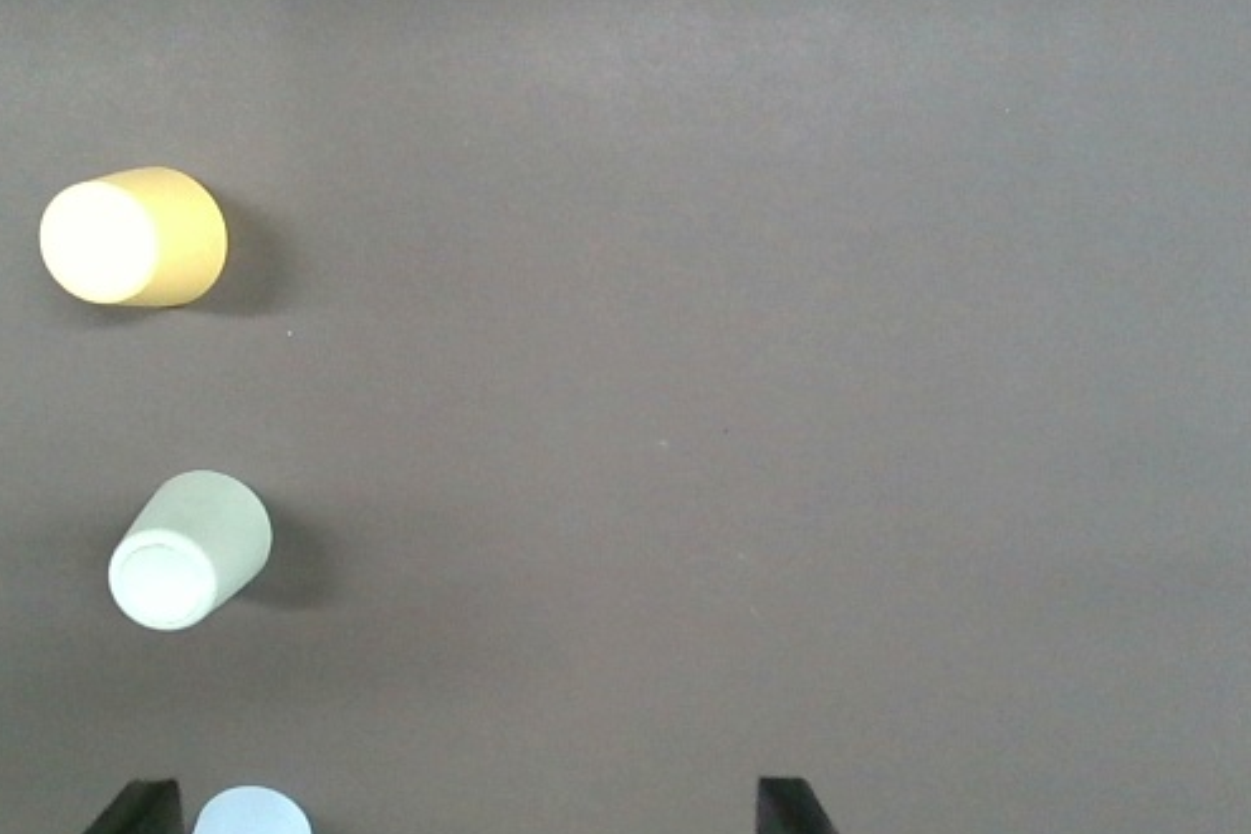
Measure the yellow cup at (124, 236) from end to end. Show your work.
Real span ≈ 9.9 cm
Endpoints: (41, 236), (226, 236)
Span in the image = 226 - 41 = 185 px
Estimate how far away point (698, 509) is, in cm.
58.8
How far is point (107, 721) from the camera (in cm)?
61.8
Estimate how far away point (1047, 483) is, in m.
0.588
